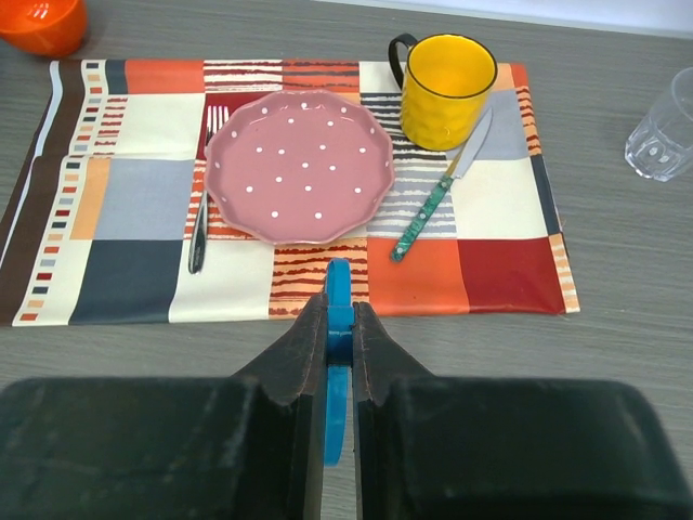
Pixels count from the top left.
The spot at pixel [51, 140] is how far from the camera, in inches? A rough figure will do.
Close to 18 in.
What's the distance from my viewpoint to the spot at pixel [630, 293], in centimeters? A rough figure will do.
Its depth is about 41 cm.
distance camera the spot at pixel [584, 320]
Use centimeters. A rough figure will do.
That's 40 cm.
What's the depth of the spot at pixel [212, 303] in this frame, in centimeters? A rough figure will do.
About 39 cm.
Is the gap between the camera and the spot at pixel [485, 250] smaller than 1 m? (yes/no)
Yes
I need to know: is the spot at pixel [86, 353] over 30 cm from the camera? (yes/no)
Yes
